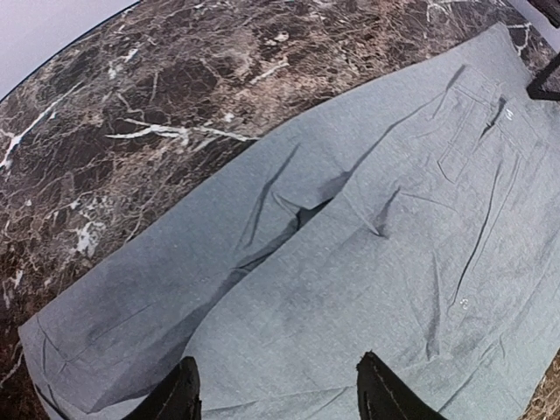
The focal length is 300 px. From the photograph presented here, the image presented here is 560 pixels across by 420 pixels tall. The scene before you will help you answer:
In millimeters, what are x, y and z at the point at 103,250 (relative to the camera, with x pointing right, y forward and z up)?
(-137, 216, -32)

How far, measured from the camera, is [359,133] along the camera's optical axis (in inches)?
9.29

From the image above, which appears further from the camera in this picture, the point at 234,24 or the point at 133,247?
the point at 234,24

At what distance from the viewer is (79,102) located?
24.8 cm

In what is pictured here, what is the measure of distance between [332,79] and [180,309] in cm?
23.4

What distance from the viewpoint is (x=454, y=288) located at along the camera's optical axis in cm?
20.9

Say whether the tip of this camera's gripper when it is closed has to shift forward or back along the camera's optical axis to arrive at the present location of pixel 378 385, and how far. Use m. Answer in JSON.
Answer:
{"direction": "back", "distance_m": 0.023}

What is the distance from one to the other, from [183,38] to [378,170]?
0.764 feet

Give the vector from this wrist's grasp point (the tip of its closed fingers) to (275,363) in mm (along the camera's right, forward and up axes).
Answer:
(0, 102, -54)

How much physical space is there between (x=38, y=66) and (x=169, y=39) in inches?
7.41

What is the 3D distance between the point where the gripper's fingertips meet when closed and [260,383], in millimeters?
121

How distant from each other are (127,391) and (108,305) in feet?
0.223

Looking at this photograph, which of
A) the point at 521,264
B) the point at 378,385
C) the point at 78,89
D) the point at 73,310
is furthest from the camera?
the point at 78,89

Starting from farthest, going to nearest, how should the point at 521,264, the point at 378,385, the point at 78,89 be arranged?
the point at 78,89 → the point at 521,264 → the point at 378,385

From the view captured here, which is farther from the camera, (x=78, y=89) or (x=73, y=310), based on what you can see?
(x=78, y=89)

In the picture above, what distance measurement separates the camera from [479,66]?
0.262 m

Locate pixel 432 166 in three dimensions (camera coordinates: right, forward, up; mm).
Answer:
(138, 231, 38)

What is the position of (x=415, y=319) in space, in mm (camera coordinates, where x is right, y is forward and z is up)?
(110, 203, -84)

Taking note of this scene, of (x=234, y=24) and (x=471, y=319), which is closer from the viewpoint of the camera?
(x=471, y=319)

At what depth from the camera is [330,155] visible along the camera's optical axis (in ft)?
0.758

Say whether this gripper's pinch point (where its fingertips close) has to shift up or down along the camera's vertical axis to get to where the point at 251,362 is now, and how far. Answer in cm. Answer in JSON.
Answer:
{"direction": "down", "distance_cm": 5.3}

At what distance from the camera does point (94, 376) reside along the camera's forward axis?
18.1 cm

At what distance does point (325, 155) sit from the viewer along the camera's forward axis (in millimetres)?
231

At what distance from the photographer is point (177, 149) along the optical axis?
9.29 inches

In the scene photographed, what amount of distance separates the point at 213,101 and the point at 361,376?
237 millimetres

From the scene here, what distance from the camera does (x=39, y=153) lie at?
0.235 m

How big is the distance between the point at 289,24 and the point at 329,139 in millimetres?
146
